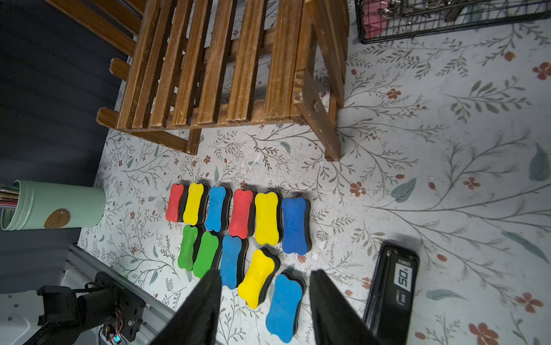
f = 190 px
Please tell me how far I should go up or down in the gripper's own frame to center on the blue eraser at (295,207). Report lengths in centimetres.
7.8 down
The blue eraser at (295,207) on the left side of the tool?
No
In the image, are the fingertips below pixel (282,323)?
No
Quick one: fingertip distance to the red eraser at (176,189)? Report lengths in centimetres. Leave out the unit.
35.1
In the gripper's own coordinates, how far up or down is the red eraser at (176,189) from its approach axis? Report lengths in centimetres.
12.3 down
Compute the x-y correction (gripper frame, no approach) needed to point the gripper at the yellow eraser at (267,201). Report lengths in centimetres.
0.2 left, then 8.5 down
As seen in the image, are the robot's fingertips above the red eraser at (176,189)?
No
